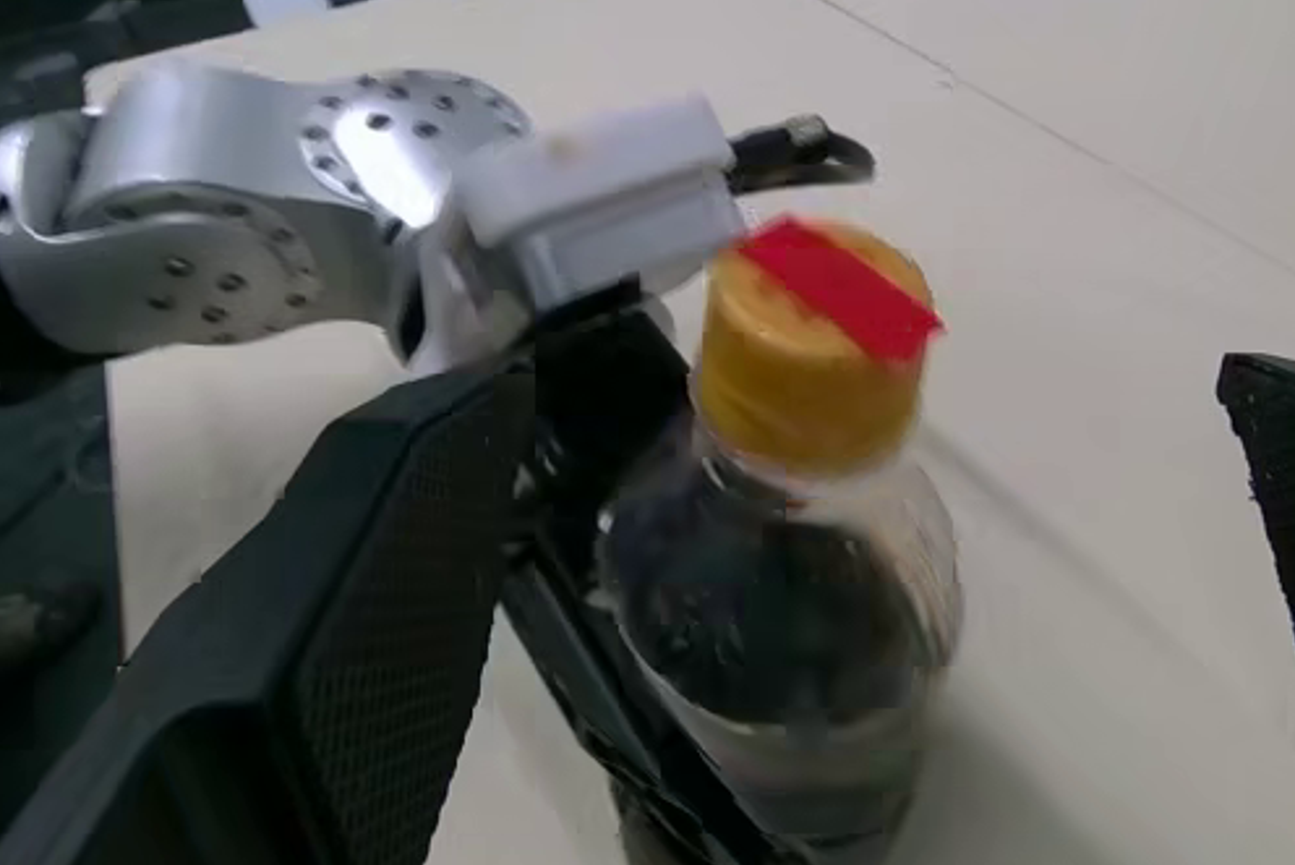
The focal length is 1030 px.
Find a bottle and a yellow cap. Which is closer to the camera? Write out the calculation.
Bottle: pixel (776, 552), depth ~ 14.2 cm
Yellow cap: pixel (789, 393), depth ~ 12.0 cm
Comparison: 12.0 < 14.2
Closer: yellow cap
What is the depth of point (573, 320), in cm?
17.3
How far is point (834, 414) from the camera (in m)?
0.12
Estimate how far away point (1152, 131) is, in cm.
45.0
